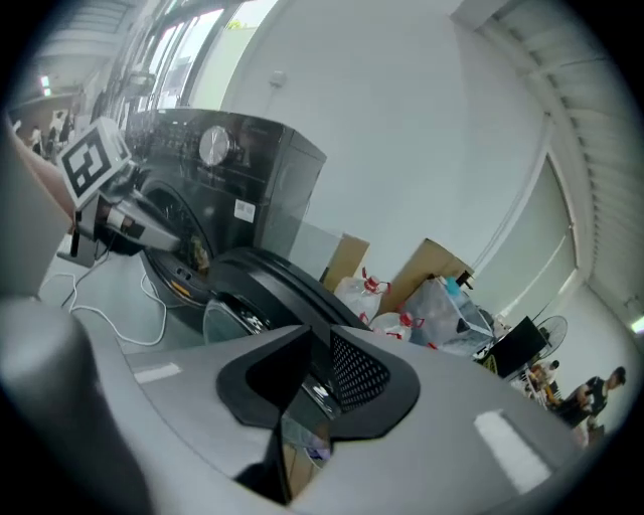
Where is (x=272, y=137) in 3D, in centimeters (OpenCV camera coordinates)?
(-7.4, -17.1, 18.8)

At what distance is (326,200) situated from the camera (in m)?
0.923

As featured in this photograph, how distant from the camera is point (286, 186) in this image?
313mm

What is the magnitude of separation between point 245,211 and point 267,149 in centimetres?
11.0

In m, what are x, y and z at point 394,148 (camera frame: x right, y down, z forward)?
(0.407, -0.584, 0.708)

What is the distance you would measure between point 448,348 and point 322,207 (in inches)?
45.75

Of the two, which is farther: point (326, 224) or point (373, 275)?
point (373, 275)

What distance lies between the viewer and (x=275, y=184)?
0.828 feet

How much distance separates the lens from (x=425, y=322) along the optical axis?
2.767 ft

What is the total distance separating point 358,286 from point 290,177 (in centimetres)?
63.3

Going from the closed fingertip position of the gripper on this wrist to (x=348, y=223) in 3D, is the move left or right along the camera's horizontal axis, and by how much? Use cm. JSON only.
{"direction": "right", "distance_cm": 17.8}

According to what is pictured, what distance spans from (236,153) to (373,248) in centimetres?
97.0

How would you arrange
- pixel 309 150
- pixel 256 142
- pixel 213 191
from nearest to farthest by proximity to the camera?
pixel 256 142 < pixel 213 191 < pixel 309 150

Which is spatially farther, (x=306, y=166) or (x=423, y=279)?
(x=423, y=279)

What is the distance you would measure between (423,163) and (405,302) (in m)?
1.030

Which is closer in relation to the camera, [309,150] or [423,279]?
[309,150]

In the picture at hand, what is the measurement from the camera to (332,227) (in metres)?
1.001

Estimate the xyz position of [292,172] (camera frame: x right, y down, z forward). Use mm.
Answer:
(-66, -175, 308)

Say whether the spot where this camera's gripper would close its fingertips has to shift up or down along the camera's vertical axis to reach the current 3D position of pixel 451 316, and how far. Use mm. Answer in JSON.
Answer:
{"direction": "down", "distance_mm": 317}

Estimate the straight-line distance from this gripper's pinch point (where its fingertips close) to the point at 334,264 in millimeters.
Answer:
994

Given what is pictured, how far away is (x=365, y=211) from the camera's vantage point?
913 mm

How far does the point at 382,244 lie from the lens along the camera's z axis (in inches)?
39.24

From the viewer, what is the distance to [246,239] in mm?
273

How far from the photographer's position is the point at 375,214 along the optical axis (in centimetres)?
91.0

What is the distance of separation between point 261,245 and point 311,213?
27.96 inches

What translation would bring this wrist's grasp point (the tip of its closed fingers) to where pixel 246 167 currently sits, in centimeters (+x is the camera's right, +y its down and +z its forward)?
(-11.3, -18.7, 10.0)

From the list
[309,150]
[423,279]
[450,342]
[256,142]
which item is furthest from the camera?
[423,279]
